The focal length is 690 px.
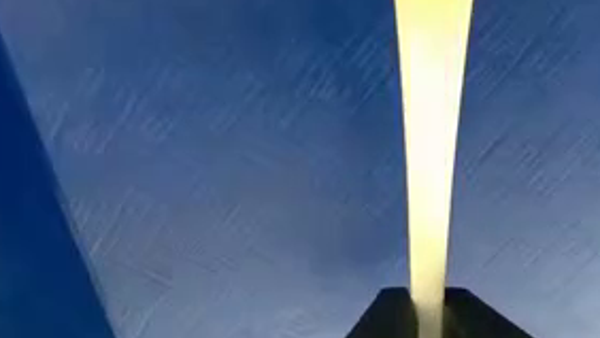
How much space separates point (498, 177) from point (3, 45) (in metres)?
0.09

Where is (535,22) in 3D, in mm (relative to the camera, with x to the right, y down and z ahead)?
(37, -23, 107)

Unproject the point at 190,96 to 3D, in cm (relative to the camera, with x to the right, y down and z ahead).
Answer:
(-1.8, -1.2, 11.9)

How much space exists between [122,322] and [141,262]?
1.5 cm

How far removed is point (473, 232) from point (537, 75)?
31 mm

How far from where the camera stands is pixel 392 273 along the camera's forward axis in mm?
127

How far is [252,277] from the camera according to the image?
0.13 meters

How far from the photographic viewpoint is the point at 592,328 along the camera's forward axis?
0.13 meters

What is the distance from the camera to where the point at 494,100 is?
0.11 m

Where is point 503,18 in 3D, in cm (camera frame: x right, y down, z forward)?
(3.2, -2.4, 10.8)

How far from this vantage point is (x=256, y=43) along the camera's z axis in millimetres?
114

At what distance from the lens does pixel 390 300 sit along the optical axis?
3.81 inches

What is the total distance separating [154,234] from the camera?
132 millimetres

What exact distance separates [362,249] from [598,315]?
47mm

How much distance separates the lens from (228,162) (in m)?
0.12

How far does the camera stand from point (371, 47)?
111 mm

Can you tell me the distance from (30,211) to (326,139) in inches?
2.12
